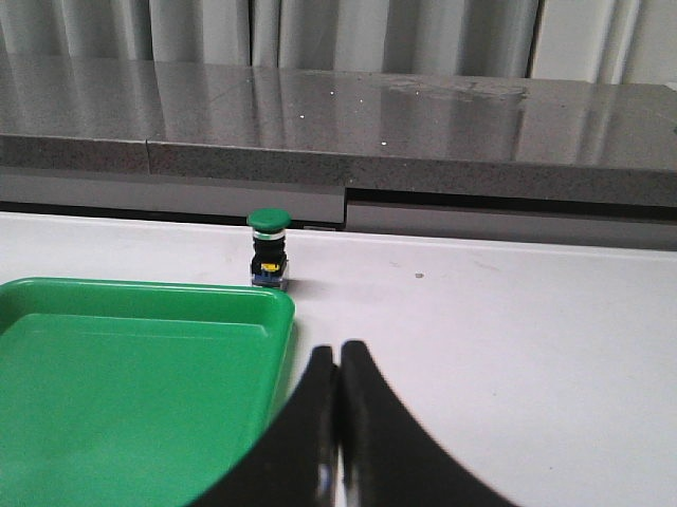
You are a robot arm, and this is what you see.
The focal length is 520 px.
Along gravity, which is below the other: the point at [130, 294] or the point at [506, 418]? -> The one that's lower is the point at [506, 418].
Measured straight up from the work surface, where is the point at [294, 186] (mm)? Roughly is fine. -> Relative to the work surface, the height of the point at [294, 186] is 54 mm.
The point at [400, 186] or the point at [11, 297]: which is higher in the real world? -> Of the point at [400, 186] and the point at [11, 297], the point at [400, 186] is higher.
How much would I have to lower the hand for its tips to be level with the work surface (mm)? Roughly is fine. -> The fingertips are 188 mm off the work surface.
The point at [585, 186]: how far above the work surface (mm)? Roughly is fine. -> The point at [585, 186] is 72 mm above the work surface.
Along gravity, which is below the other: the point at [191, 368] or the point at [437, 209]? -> Of the point at [191, 368] and the point at [437, 209], the point at [191, 368] is lower.
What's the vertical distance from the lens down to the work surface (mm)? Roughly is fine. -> The lens's height over the work surface is 270 mm.
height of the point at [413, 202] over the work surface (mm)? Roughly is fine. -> Relative to the work surface, the height of the point at [413, 202] is 36 mm.
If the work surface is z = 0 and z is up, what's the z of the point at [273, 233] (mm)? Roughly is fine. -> Relative to the work surface, the height of the point at [273, 233] is 68 mm.
